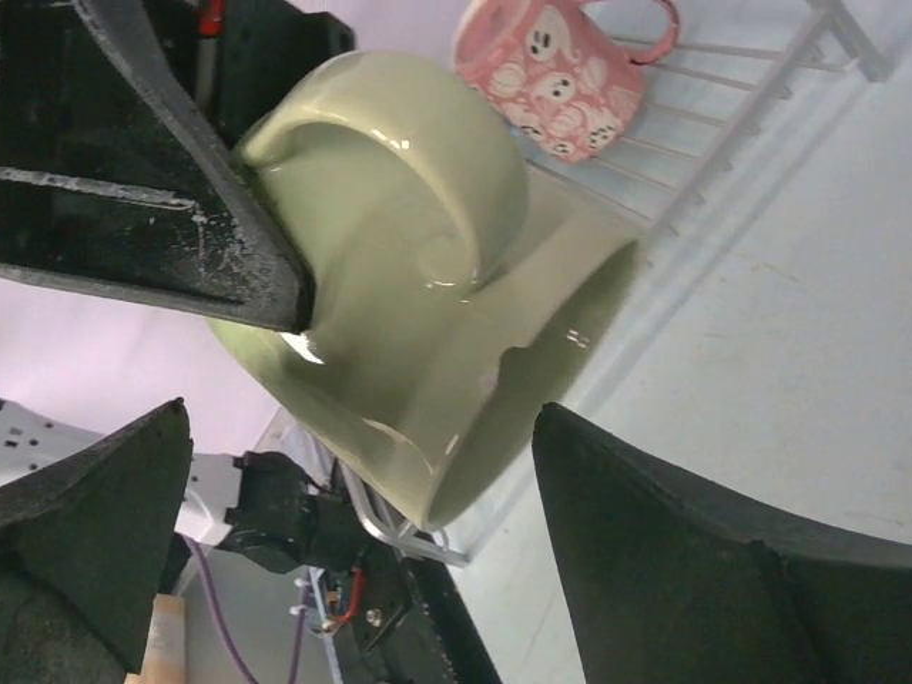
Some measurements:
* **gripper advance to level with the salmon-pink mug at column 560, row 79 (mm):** 319
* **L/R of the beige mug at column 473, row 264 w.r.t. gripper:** right
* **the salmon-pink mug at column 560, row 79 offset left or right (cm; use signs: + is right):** +13.4
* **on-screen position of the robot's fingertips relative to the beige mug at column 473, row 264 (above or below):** below
